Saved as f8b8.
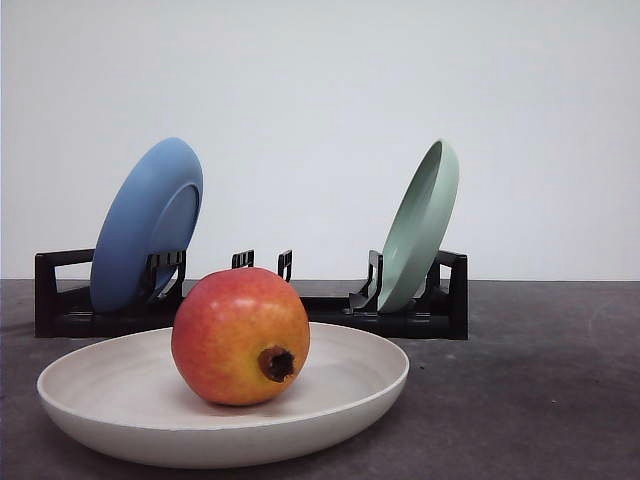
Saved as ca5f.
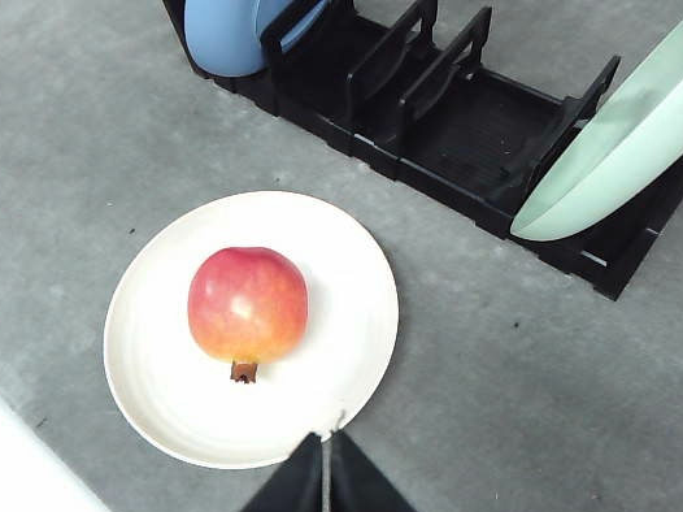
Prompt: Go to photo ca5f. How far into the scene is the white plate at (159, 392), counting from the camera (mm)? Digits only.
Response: 399

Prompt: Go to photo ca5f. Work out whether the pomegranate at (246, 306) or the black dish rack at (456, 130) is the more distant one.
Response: black dish rack

